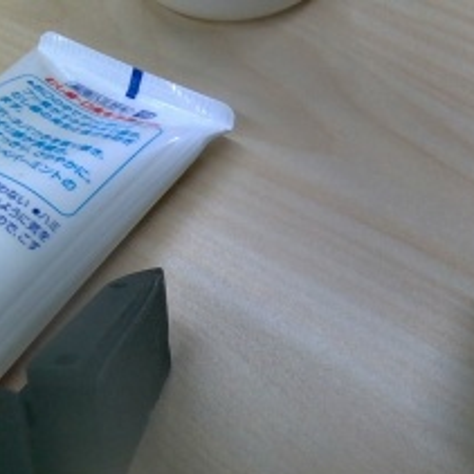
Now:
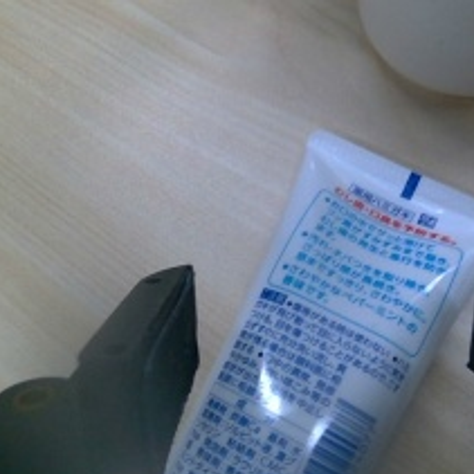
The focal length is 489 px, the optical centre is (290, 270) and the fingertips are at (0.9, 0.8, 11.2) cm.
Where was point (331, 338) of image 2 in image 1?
out of view
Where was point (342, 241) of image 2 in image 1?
[29, 114]
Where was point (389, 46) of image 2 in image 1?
out of view
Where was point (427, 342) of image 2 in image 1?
[91, 205]
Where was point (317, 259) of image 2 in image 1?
out of view
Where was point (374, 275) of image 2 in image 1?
[50, 141]
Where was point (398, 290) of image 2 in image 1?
[68, 152]
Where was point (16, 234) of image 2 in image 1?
out of view
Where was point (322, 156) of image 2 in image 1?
[49, 56]
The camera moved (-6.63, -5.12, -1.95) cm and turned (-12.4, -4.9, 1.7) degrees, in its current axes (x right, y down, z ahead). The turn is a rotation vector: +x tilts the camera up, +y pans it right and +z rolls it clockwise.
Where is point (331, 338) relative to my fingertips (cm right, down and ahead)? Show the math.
Match in image 1: out of view, so can't triangulate
Depth by eye ≈ 11.3 cm
Right of the camera = (x - centre x) × depth / focal length = (331 - 290) × 11.3 / 489 = 0.9 cm
Down from the camera = (y - centre y) × depth / focal length = (338 - 270) × 11.3 / 489 = 1.6 cm
From the fingertips = (right, down, depth) - fingertips = (0.9, 1.6, 11.3) - (0.9, 0.8, 11.2) = (0.0, 0.8, 0.1) cm
Is that point where the fingertips would close? yes
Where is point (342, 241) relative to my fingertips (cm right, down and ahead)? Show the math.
Match in image 1: (29, 114)
Lens distortion: small
Without the rotation = (29, 114) rotated by (12.4, 4.9, -1.7) degrees = (53, 5)
Parallax in x = 53 - 342 = -289 px
Pixels from centre = 53 - 290 = -237 px
Depth = (focal length × move right - pixels from centre × move ahead) / parallax = (489 × (-6.63) - (-237) × (-1.95)) / (-289) = (-3242.07 - 462.15) / (-289) = -3704.22 / (-289) = 12.8 cm
Right of the camera = (x - centre x) × depth / focal length = (342 - 290) × 12.8 / 489 = 1.4 cm
Down from the camera = (y - centre y) × depth / focal length = (241 - 270) × 12.8 / 489 = -0.8 cm
From the fingertips = (right, down, depth) - fingertips = (1.4, -0.8, 12.8) - (0.9, 0.8, 11.2) = (0.5, -1.6, 1.6) cm
Is that point where the fingertips would close? no
